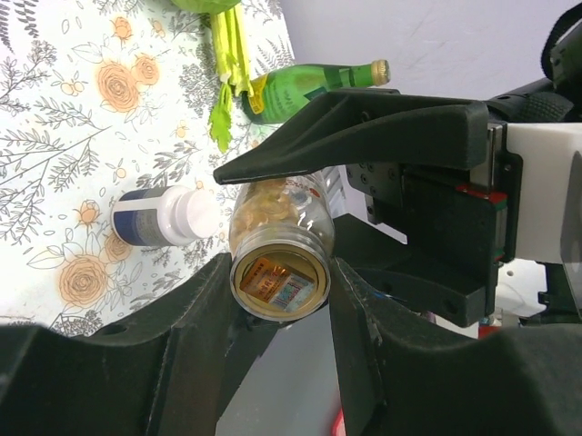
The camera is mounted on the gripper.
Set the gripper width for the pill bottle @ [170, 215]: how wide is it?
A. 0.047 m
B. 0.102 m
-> A. 0.047 m
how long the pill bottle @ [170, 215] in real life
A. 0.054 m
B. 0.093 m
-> B. 0.093 m
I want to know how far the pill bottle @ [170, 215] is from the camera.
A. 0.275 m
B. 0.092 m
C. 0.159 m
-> A. 0.275 m
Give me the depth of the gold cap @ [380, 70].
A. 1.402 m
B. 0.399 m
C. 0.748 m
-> B. 0.399 m
